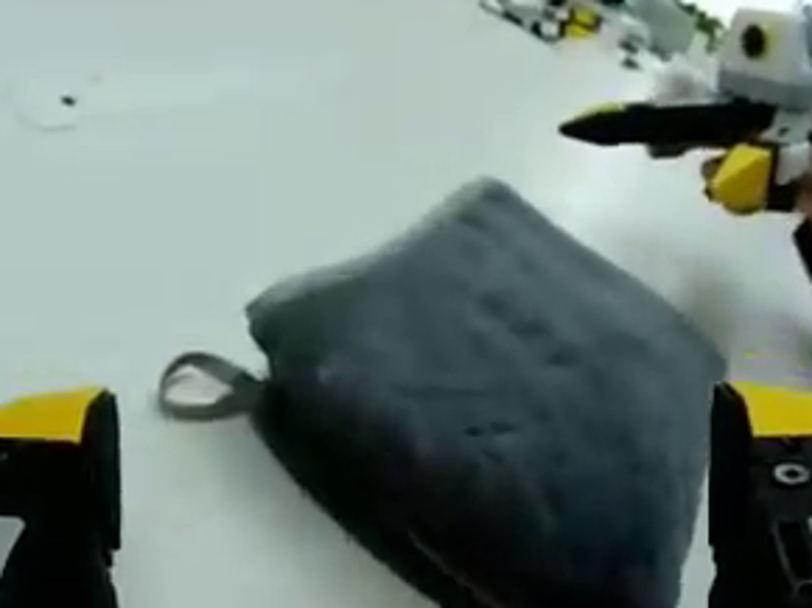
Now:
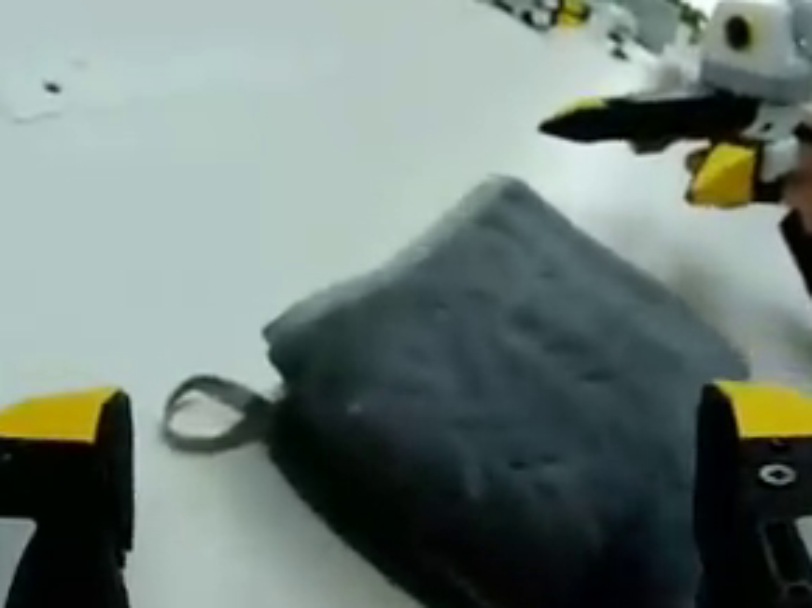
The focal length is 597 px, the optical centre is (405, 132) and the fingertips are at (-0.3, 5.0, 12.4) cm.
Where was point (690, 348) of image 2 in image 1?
[656, 336]
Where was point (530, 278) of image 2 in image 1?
[503, 269]
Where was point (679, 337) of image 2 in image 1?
[646, 325]
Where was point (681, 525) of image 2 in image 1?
[638, 500]
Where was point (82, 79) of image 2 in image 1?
[93, 93]
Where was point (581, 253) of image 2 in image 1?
[555, 248]
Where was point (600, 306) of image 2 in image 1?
[570, 296]
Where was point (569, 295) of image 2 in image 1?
[540, 285]
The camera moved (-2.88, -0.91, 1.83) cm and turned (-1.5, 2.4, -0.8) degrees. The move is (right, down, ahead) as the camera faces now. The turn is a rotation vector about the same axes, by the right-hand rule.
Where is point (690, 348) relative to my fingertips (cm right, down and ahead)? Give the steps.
Same point in image 1: (656, 336)
Lens distortion: too large to triangulate
Estimated depth ≈ 22.5 cm
Right of the camera ≈ 12.3 cm
Down from the camera ≈ 9.4 cm
From the fingertips = (right, down, depth) - fingertips = (12.3, 9.4, 22.5) - (-0.3, 5.0, 12.4) = (12.6, 4.4, 10.1) cm
Between the fingers? no
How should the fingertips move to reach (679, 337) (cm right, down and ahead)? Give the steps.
Same point in image 1: (646, 325)
Lens distortion: too large to triangulate
Estimated depth ≈ 23.0 cm
Right of the camera ≈ 11.9 cm
Down from the camera ≈ 9.0 cm
From the fingertips = (right, down, depth) - fingertips = (11.9, 9.0, 23.0) - (-0.3, 5.0, 12.4) = (12.2, 4.0, 10.6) cm
Between the fingers? no
